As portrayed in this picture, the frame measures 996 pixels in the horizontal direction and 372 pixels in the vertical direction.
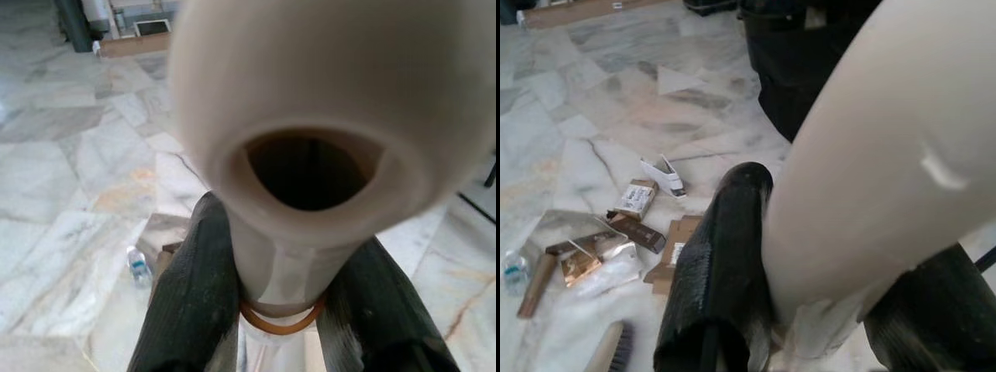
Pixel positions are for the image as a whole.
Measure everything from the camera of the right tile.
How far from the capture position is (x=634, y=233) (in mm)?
921

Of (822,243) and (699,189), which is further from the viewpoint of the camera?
(699,189)

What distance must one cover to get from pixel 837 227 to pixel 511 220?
3.940ft

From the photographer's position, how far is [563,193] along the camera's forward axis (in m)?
1.084

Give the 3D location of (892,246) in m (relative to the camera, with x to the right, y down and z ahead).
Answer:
(0.030, 0.012, 0.070)

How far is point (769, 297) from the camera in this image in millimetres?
72

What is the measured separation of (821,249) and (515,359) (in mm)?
947

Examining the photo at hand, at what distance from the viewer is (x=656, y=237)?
2.969 feet

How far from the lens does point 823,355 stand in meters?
0.098

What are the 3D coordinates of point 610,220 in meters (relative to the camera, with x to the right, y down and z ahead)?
(-0.383, 0.095, 0.960)

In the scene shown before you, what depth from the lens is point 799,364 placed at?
0.289ft

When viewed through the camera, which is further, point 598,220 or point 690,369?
point 598,220

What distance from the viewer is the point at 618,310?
2.688 ft

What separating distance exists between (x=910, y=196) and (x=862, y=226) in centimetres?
1.2

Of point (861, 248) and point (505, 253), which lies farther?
point (505, 253)

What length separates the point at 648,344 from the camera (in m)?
0.765

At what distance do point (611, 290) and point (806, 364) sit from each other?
866mm
